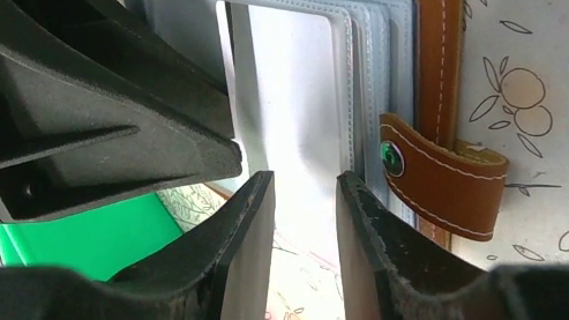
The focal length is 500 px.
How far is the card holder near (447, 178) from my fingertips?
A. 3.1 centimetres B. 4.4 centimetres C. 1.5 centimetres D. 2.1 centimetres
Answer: B
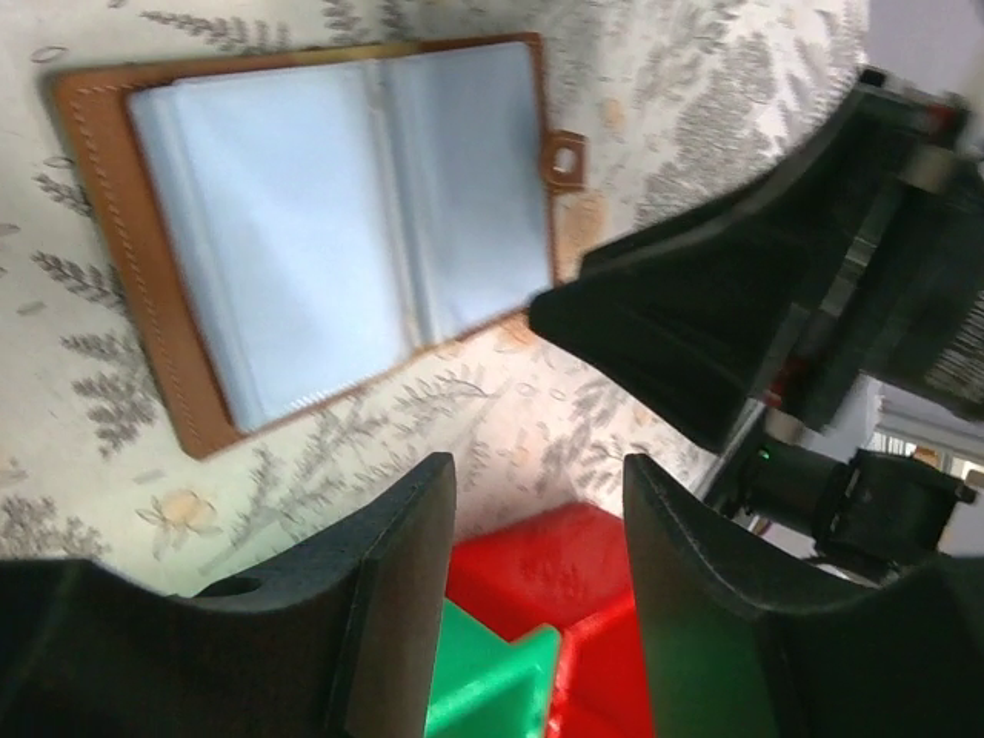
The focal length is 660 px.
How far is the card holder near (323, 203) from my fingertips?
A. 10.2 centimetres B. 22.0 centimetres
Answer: A
